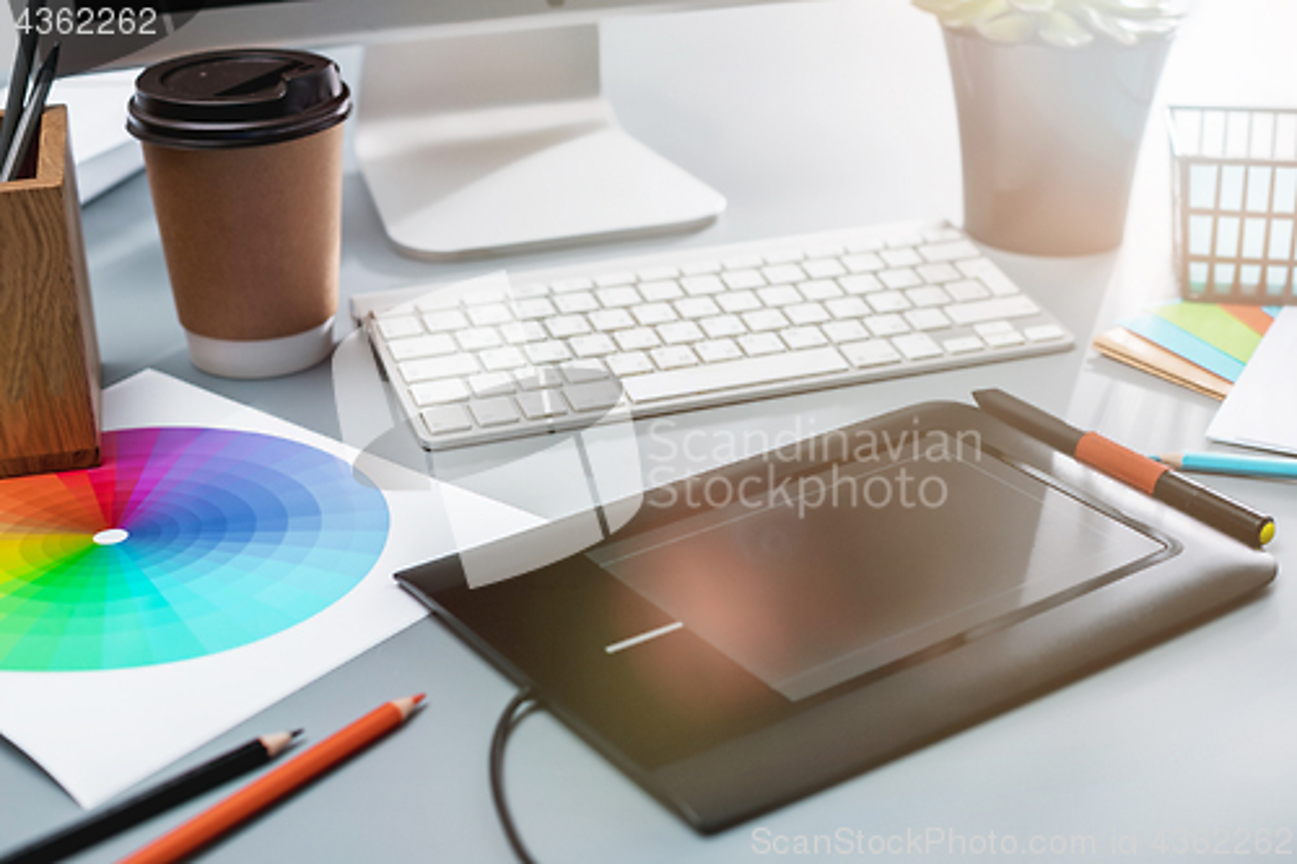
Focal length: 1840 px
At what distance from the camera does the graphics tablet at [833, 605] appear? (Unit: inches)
About 22.0 inches.
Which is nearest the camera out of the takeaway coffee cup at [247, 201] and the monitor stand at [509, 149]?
The takeaway coffee cup.
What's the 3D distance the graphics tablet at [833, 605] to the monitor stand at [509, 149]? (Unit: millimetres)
About 361 millimetres.
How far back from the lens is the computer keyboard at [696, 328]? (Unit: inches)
About 27.8 inches.
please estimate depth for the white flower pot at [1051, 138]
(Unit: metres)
About 0.781 metres.
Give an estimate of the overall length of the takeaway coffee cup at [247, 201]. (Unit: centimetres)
About 11.8 centimetres.
